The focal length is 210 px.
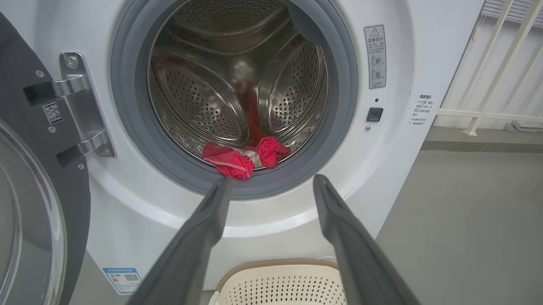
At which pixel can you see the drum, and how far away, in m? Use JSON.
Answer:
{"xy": [199, 97], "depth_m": 0.633}

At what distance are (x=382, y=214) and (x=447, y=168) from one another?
3.599 feet

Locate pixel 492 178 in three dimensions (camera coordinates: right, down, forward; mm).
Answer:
(1239, 81, 1101)

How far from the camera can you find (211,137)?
0.678 m

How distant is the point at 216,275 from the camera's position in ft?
1.534

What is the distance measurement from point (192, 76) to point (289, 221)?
0.499m

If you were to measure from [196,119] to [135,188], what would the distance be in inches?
14.66

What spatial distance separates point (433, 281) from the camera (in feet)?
1.915

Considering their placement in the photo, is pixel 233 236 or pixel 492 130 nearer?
pixel 233 236

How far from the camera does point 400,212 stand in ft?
2.746

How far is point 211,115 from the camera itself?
0.664 m

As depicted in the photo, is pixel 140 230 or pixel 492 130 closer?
pixel 140 230

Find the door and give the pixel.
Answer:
(25, 97)

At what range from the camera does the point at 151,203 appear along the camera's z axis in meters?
0.359

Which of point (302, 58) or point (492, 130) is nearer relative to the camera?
point (302, 58)

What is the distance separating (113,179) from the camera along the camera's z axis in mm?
324

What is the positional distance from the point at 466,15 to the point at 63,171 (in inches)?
20.84

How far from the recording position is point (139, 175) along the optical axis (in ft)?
1.084

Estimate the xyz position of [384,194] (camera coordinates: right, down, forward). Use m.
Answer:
(0.216, 0.059, 0.394)
